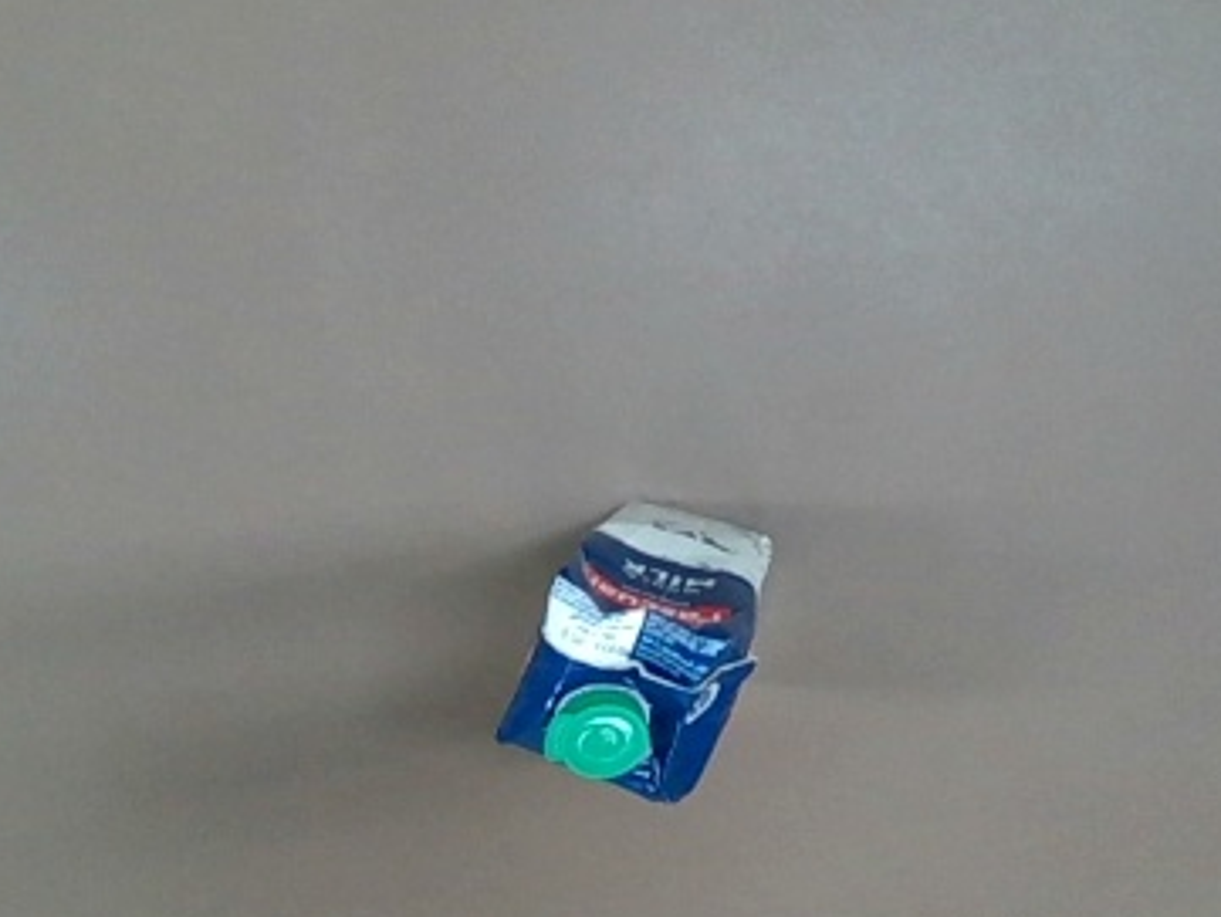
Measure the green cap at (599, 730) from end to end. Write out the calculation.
Physical size ~ 3.2 cm
Edges: (549, 730), (647, 730)
Size in pixels = 647 - 549 = 98 px
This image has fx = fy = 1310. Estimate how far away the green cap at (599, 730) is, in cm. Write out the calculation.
Distance from the camera = focal length * physical size / size in pixels = 1310 * 3.2 / 98 = 42.8 cm
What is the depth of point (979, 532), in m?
0.625
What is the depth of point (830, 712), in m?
0.639
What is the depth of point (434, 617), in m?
0.639
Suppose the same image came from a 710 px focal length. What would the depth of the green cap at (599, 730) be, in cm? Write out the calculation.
Distance from the camera = focal length * physical size / size in pixels = 710 * 3.2 / 98 = 23.2 cm
